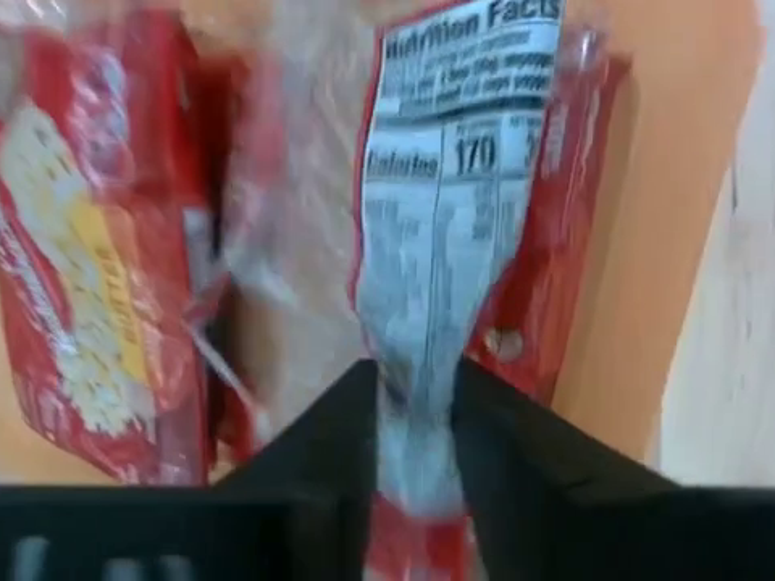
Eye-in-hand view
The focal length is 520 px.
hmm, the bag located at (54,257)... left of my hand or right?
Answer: left
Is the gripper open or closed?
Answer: It looks closed on a package.
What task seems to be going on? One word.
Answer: Picking
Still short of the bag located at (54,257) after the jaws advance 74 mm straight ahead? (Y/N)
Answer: N
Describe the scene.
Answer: Red packages in clear plastic wrap lie on an orange-tan surface, and one on the left shows popcorn and the word BUTTER. Dark gripper fingers at the bottom are around a package with a white Nutrition Facts label. A pale surface is visible on the right.
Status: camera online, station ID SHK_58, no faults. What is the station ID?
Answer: SHK_58
